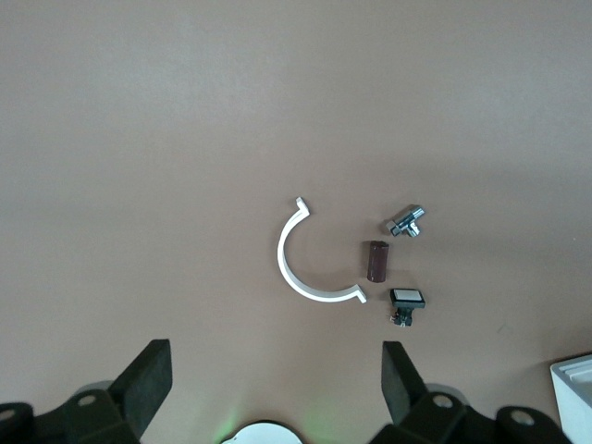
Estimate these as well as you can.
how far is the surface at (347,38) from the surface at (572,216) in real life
17.2 inches
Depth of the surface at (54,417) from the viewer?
4.1 inches
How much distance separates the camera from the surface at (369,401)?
26.1 inches
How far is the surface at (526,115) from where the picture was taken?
20.2 inches
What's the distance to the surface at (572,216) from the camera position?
21.6 inches
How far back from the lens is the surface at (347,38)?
19.6 inches
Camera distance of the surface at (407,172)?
21.4 inches
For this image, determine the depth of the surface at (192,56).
20.2 inches
